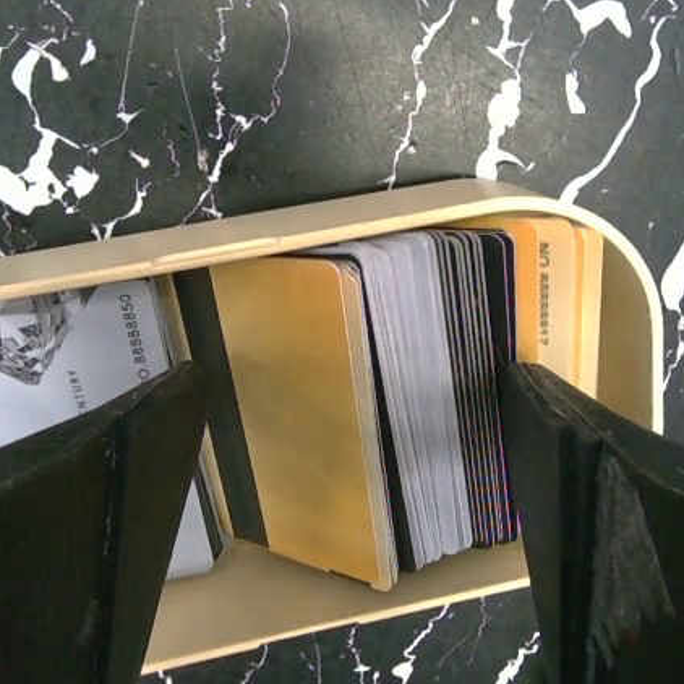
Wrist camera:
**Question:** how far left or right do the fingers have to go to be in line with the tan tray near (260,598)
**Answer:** 2.6 centimeters left

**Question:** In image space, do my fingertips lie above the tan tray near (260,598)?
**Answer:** yes

